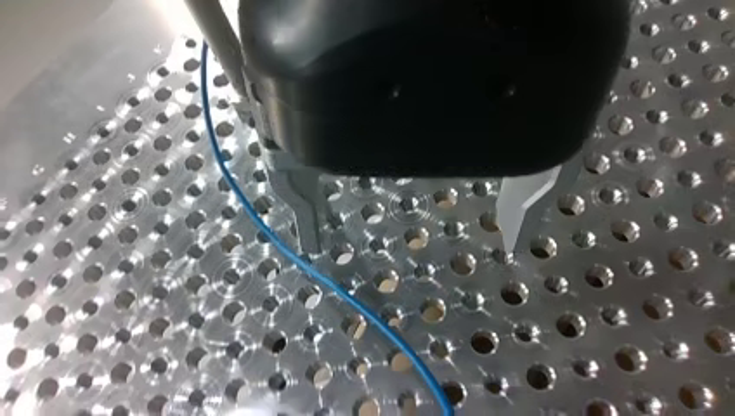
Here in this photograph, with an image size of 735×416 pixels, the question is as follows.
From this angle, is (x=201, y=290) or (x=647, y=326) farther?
(x=201, y=290)

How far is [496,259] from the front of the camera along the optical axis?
7.29 inches

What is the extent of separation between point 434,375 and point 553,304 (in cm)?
4.6

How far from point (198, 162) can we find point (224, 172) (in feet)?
0.052

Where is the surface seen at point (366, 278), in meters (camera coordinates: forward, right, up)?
(0.191, -0.003, -0.020)

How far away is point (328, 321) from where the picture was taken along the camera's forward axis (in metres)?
0.186

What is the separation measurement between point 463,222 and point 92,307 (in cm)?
14.5

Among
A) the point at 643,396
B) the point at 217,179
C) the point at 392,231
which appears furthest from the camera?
the point at 217,179

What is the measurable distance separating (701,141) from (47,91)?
289mm

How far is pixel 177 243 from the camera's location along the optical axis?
209 millimetres

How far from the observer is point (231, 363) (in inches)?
7.29

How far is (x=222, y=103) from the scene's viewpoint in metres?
0.237

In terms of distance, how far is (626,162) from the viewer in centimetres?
19.3

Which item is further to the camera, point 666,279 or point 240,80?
point 240,80

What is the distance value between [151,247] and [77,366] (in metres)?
0.051

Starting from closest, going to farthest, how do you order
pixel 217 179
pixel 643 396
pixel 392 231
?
pixel 643 396 < pixel 392 231 < pixel 217 179

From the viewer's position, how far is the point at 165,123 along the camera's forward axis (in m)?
0.237

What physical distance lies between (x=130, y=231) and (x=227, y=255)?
0.045 metres

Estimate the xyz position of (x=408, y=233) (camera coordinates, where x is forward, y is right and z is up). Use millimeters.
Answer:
(196, 13, -3)

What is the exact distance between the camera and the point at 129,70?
256mm

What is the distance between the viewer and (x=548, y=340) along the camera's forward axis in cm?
17.1

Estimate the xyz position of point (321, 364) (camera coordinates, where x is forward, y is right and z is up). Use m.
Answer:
(0.180, -0.018, -0.048)

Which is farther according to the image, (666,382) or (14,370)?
(14,370)
